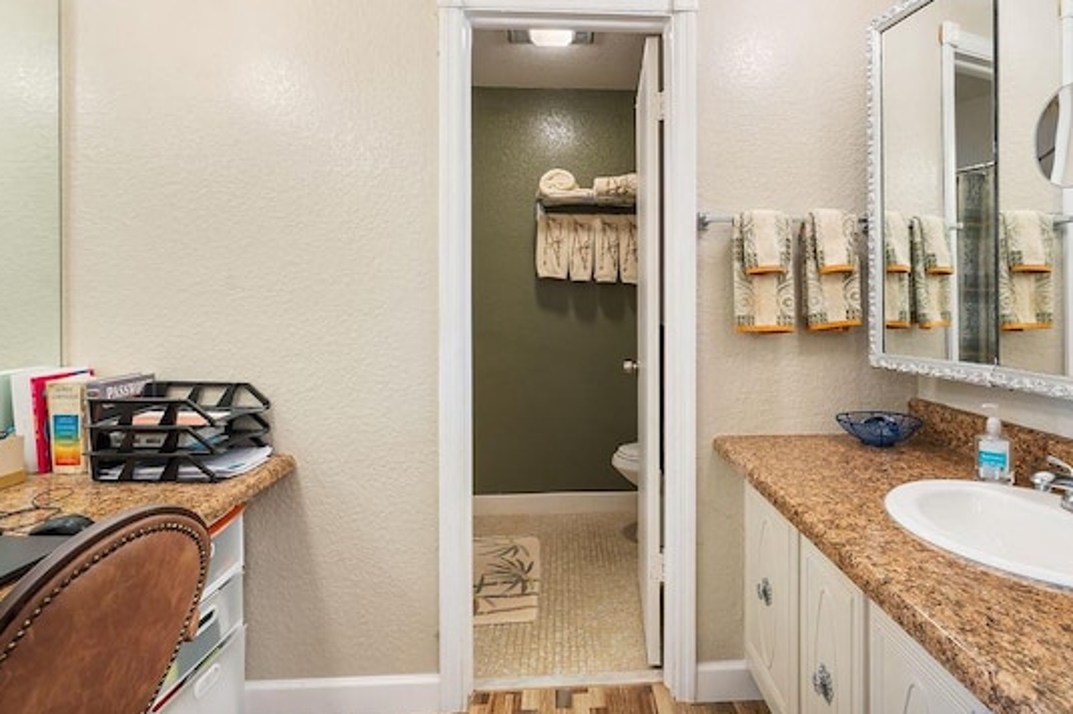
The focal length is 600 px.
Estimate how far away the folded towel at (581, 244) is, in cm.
346.3
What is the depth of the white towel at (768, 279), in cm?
181.8
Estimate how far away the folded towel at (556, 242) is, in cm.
345.9
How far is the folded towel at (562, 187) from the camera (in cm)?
332.2
